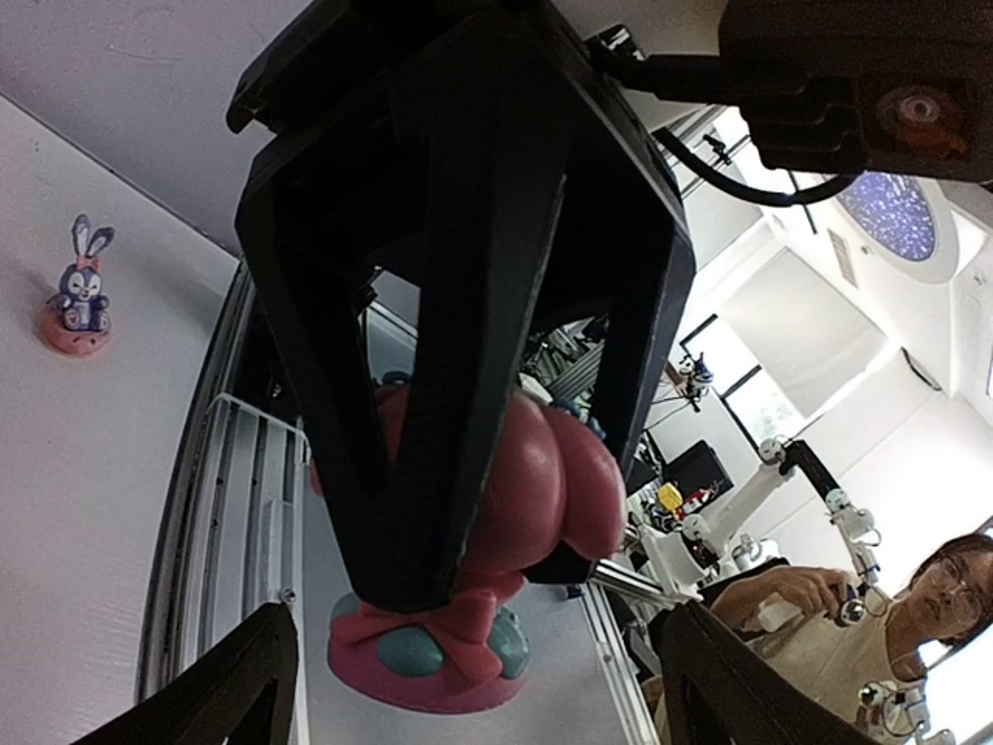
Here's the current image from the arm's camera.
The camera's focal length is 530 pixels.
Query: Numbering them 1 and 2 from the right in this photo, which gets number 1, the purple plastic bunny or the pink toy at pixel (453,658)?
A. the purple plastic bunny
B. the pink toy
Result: B
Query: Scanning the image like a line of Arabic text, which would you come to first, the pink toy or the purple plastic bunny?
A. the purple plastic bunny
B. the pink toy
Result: B
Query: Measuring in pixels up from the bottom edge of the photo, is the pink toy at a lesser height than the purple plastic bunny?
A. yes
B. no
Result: A
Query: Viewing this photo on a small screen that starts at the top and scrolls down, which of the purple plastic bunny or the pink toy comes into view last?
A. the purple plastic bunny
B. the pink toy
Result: B
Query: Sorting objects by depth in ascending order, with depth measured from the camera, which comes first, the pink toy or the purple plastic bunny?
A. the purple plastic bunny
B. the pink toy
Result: B
